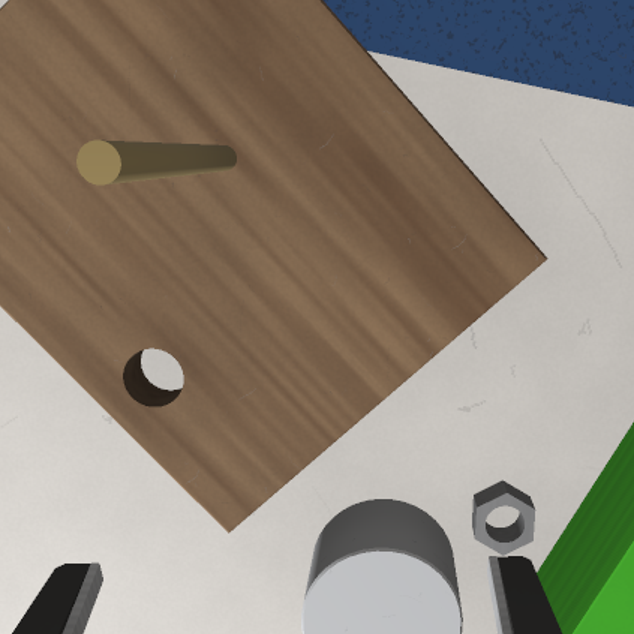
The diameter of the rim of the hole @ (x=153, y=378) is 13 millimetres.
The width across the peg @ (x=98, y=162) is 5 millimetres.
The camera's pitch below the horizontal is 76°.
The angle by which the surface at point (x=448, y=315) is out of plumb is 90°.
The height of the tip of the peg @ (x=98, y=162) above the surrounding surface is 64 millimetres.
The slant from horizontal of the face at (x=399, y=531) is 90°.
